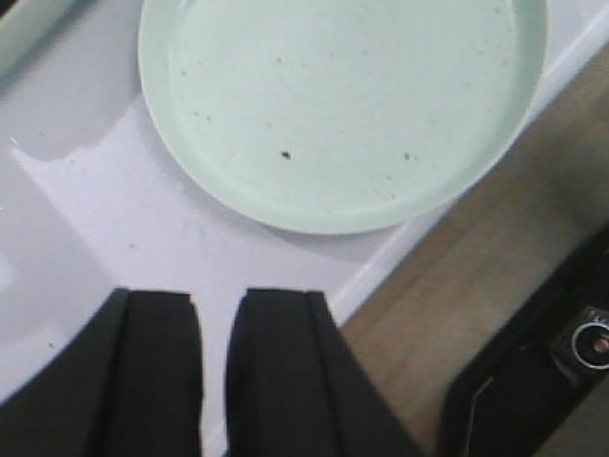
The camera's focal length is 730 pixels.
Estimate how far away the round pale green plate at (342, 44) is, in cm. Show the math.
Actual span: about 18.3 cm
Edge pixels: (141, 41), (545, 41)
Apparent span = 545 - 141 = 404 px
Distance = focal length * actual span / apparent span = 730 * 18.3 / 404 = 33.1 cm
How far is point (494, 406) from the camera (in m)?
0.901
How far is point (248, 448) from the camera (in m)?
0.076
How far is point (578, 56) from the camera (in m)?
0.325
